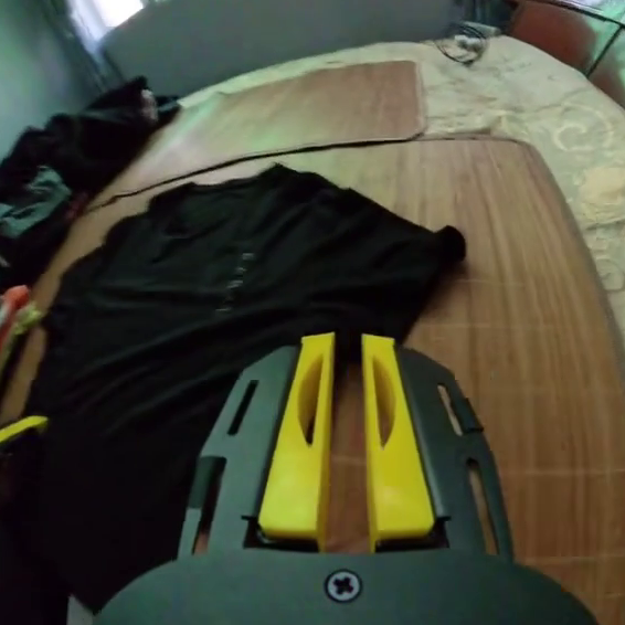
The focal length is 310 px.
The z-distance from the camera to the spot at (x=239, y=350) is 32.6 cm.
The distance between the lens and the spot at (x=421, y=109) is 55.6 cm.
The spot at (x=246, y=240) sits 43.6 cm from the camera.
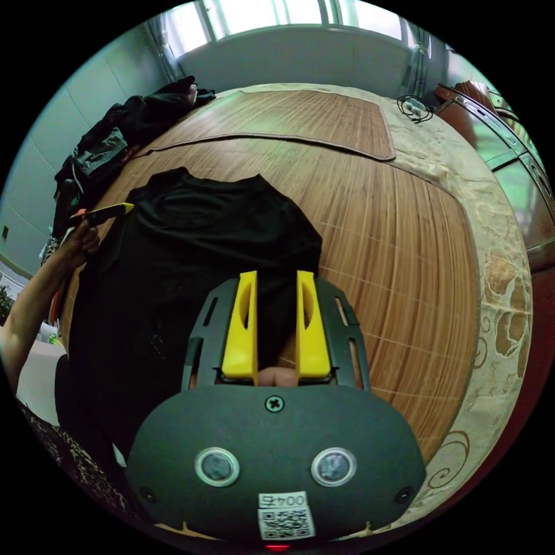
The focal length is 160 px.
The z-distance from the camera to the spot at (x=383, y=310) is 16.4 cm.
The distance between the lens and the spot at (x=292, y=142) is 26.8 cm.
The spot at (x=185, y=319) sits 18.3 cm from the camera.
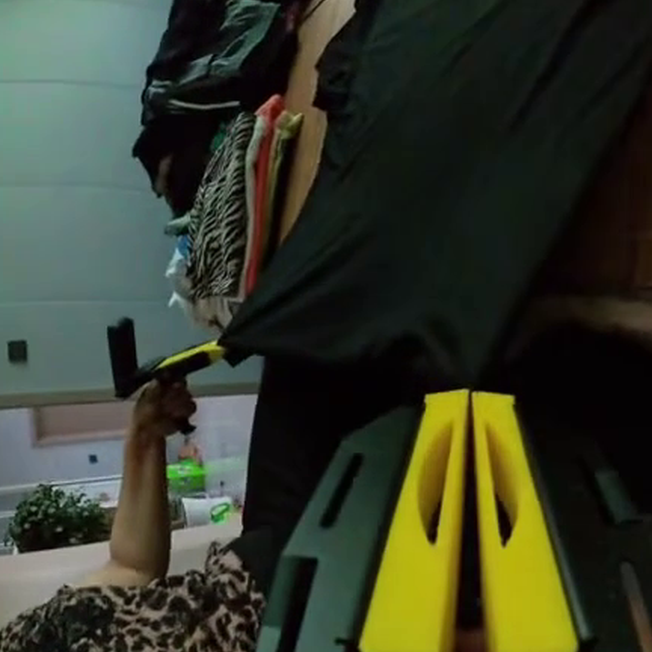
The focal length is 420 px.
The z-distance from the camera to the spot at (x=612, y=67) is 26.5 cm.
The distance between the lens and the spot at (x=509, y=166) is 35.7 cm.
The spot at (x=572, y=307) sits 28.9 cm from the camera.
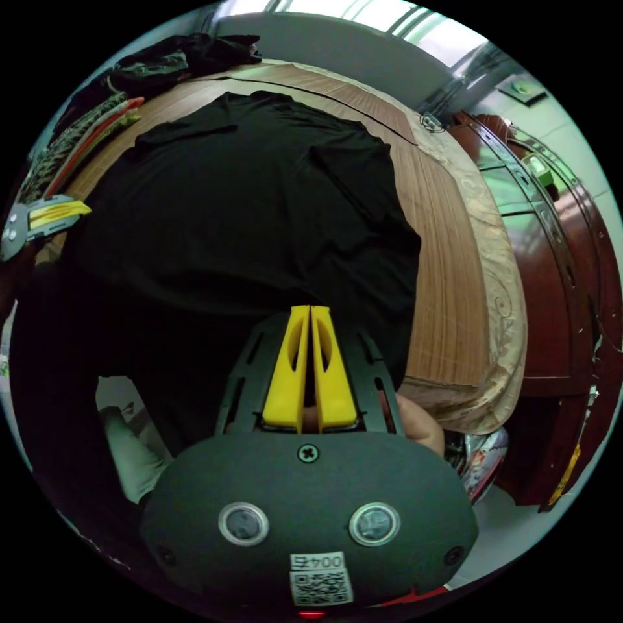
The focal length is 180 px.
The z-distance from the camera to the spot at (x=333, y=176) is 24.1 cm.
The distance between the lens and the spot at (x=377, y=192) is 26.3 cm.
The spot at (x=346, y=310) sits 20.1 cm from the camera.
